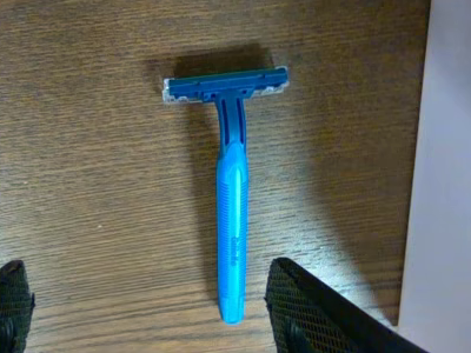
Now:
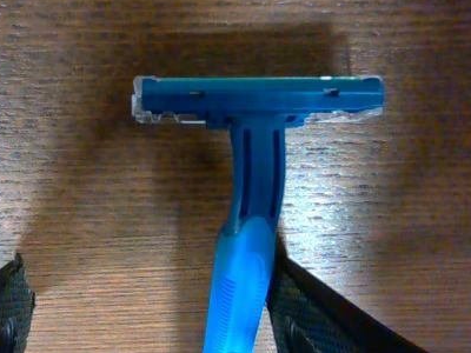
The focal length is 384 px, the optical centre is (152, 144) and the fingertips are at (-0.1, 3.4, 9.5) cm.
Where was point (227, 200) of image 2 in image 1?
[219, 148]
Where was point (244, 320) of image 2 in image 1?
[238, 209]
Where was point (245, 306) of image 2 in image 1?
[236, 200]
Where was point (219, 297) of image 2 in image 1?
[221, 198]
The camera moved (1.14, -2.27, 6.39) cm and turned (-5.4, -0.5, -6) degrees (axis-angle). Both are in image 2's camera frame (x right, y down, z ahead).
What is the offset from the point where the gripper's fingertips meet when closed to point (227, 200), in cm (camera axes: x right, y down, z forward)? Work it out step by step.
Match in image 1: (219, 148)
Lens distortion: small
Corrected for the turn = (219, 148) rotated by (5.4, 0.5, 6) degrees = (224, 119)
Parallax in y = 119 - 200 = -81 px
Pixels from centre = 119 - 144 = -25 px
Depth = (focal length · move down - pixels from centre · move ahead) / parallax = (384 · (-2.27) - (-25) · 6.39) / (-81) = (-871.68 - (-159.75)) / (-81) = -711.93 / (-81) = 8.8 cm
Right of the camera = (x - centre x) · depth / focal length = (227 - 152) · 8.8 / 384 = 1.7 cm
Down from the camera = (y - centre y) · depth / focal length = (200 - 144) · 8.8 / 384 = 1.3 cm
Offset = (right, down, depth) - fingertips = (1.7, 1.3, 8.8) - (-0.1, 3.4, 9.5) = (1.8, -2.1, -0.7) cm
Between the fingers? no
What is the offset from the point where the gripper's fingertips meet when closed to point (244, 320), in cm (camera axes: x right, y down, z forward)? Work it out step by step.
Match in image 1: (238, 209)
Lens distortion: small
Corrected for the turn = (238, 209) rotated by (5.4, 0.5, 6) degrees = (235, 181)
Parallax in y = 181 - 320 = -139 px
Pixels from centre = 181 - 144 = 37 px
Depth = (focal length · move down - pixels from centre · move ahead) / parallax = (384 · (-2.27) - 37 · 6.39) / (-139) = (-871.68 - 236.43) / (-139) = -1108.11 / (-139) = 8.0 cm
Right of the camera = (x - centre x) · depth / focal length = (244 - 152) · 8.0 / 384 = 1.9 cm
Down from the camera = (y - centre y) · depth / focal length = (320 - 144) · 8.0 / 384 = 3.7 cm
Offset = (right, down, depth) - fingertips = (1.9, 3.7, 8.0) - (-0.1, 3.4, 9.5) = (2.0, 0.3, -1.5) cm
Between the fingers? maybe
